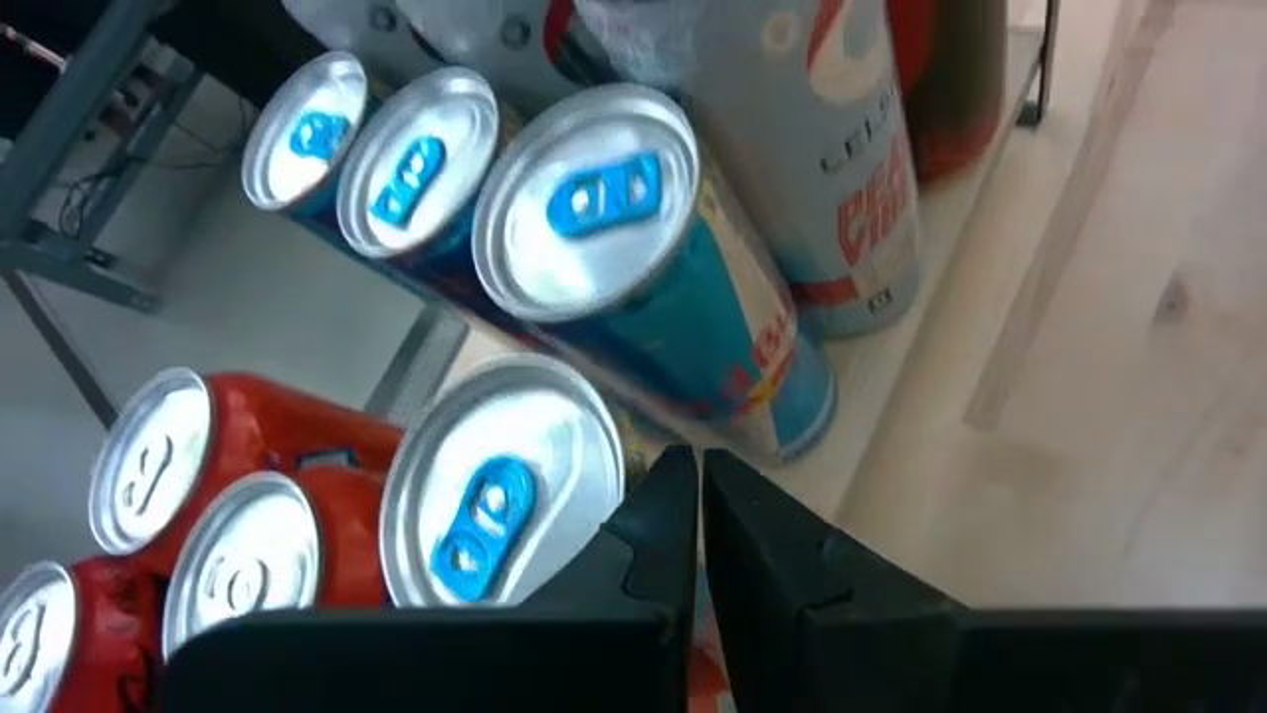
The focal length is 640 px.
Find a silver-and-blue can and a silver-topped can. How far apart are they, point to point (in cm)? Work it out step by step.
Silver-and-blue can: pixel (442, 127), depth: about 15.7 cm
Silver-topped can: pixel (517, 466), depth: about 10.9 cm
Difference in the image plane: about 8.0 cm
Depth difference = 15.7 - 10.9 = 4.8 cm
Distance = sqrt(difference in the image plane^2 + depth difference^2) = sqrt(8.0^2 + 4.8^2) = 9.3 cm
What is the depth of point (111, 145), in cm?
234.8
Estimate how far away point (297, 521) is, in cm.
15.0
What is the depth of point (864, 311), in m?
0.21
